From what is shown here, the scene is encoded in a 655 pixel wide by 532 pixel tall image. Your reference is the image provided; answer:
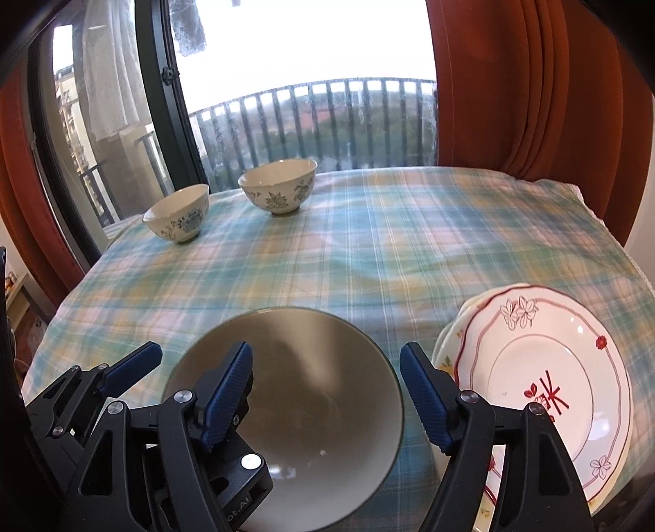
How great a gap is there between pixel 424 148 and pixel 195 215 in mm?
580

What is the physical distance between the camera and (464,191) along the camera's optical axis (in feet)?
1.284

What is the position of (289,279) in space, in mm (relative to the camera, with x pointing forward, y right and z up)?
(274, -40, 1)

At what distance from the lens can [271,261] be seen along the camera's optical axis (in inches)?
11.89

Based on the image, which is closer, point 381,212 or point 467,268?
point 467,268

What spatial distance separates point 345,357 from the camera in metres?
0.134

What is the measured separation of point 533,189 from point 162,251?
29.75 inches

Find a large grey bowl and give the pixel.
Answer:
(319, 450)

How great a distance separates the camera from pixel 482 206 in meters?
0.347

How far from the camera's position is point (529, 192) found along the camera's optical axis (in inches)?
15.00

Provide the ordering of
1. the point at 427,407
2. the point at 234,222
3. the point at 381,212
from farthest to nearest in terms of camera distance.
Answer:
the point at 234,222
the point at 381,212
the point at 427,407

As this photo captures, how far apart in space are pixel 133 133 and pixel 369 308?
5.242ft

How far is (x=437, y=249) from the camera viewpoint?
0.923 feet

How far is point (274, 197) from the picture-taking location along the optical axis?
0.331 m

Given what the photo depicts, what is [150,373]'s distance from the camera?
19.6cm

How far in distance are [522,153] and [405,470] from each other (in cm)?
57.7

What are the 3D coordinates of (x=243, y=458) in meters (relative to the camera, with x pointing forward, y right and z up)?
(0.061, -0.025, -0.055)

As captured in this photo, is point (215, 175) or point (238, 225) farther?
point (215, 175)
